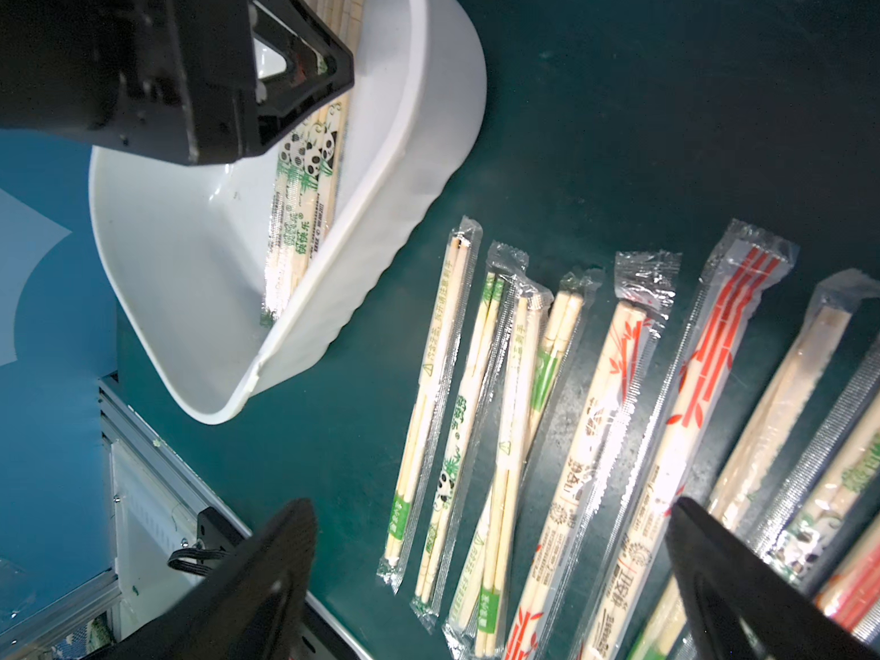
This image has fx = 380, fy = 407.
- Need to align with the white storage box at (181, 222): what's my horizontal and vertical correction (mm)? No need to be exact. Answer in a sentence.
- Shift it 197 mm left and 26 mm up.
- Estimate how much forward motion is left before the fingertips come level with the white storage box at (181, 222). (in mm) No need to be exact. Answer in a sentence.
- It's 181 mm.
